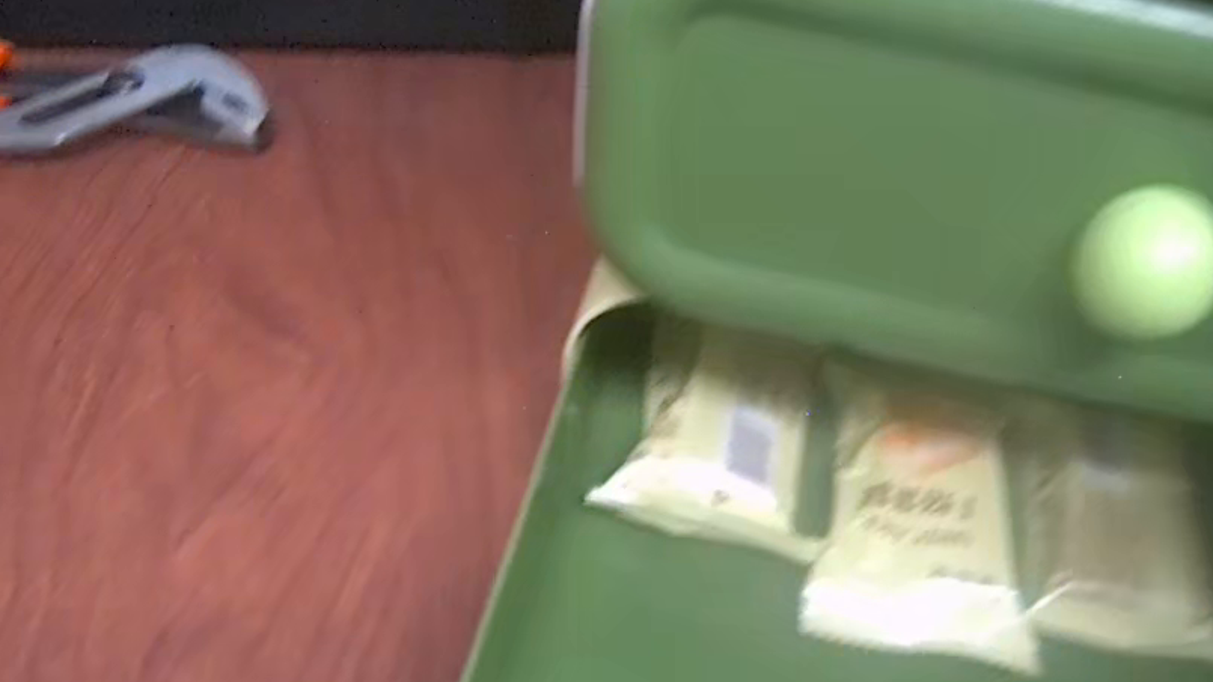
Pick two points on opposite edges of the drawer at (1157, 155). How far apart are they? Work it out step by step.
True size ≈ 7.2 cm
Edge pixels: (1105, 403), (1189, 5)
Size in the image = √((1189 - 1105)² + (403 - 5)²) = 407 px
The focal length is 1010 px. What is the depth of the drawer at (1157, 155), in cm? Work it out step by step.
Distance from the camera = focal length × true size / size in the image = 1010 × 7.2 / 407 = 17.9 cm
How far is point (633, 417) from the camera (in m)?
0.249
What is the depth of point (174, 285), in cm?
28.8
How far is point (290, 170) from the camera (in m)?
0.328
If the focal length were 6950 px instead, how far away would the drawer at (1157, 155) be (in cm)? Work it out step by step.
Distance from the camera = focal length × true size / size in the image = 6950 × 7.2 / 407 = 122.9 cm
